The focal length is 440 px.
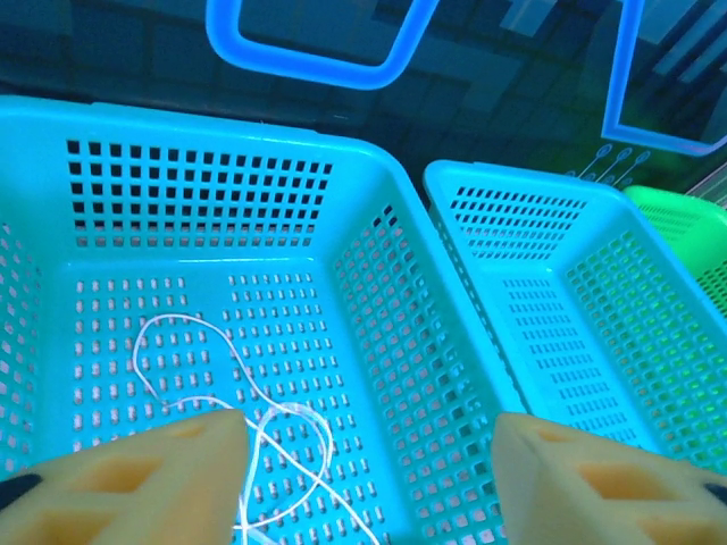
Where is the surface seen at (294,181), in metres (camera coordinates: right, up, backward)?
(-0.051, 0.067, -0.327)

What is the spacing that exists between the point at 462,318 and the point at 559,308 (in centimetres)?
25.6

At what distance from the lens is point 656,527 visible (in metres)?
0.058

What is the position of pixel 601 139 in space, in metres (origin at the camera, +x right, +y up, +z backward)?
(0.241, 0.135, -0.445)

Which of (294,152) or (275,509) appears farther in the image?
(294,152)

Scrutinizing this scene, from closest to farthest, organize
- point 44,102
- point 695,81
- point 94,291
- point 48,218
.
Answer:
point 44,102, point 48,218, point 94,291, point 695,81

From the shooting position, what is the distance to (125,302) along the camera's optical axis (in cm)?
29.4

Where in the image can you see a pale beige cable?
(214, 399)

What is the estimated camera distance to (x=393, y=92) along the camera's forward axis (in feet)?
1.035

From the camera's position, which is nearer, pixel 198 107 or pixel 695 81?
pixel 198 107

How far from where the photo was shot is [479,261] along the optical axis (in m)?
0.449

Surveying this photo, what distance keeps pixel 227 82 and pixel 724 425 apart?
46.4 cm

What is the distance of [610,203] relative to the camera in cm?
44.9

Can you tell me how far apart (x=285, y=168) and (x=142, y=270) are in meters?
0.124

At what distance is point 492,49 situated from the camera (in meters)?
0.312

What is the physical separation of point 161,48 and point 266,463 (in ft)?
0.808

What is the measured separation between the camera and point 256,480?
0.259 meters

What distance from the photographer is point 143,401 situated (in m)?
0.261
